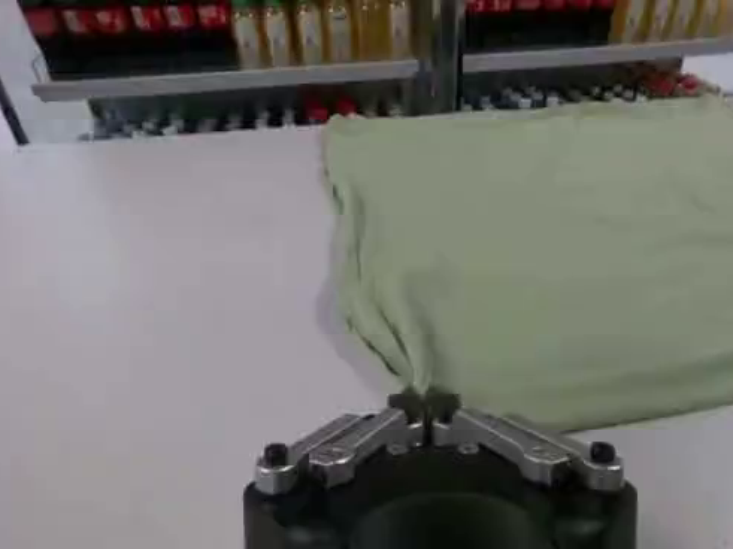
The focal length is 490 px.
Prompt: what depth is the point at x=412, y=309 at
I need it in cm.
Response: 28.5

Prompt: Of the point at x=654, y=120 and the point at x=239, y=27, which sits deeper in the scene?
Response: point at x=239, y=27

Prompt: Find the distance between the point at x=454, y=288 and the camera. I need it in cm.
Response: 30.4

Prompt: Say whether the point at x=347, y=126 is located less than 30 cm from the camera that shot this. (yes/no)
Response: No.

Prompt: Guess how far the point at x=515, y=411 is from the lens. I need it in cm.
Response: 22.5

